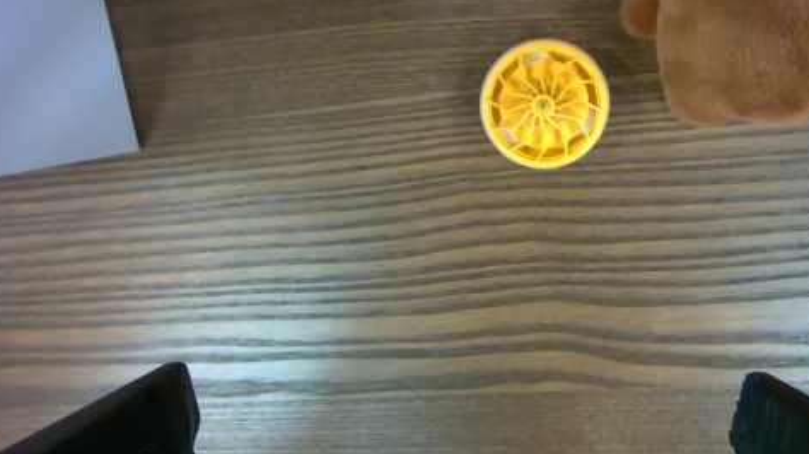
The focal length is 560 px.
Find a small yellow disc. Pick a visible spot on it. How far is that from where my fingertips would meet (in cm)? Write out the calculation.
Where the fingertips would meet: at (473, 392), depth ≈ 9.5 cm
Small yellow disc: at (545, 86), depth ≈ 21.9 cm
Forward = object depth - fingertip depth = 21.9 - 9.5 = 12.4 cm
Right of the fingertips ≈ 2.8 cm
Down from the fingertips ≈ -7.6 cm
Straight-line distance = √(forward² + right² + down²) = √(12.4² + 2.8² + (-7.6)²) = 14.8 cm
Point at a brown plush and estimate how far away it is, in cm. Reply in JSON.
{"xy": [799, 9], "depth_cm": 15.6}
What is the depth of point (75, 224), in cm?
28.7
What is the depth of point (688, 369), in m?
0.26
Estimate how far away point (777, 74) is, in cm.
17.0
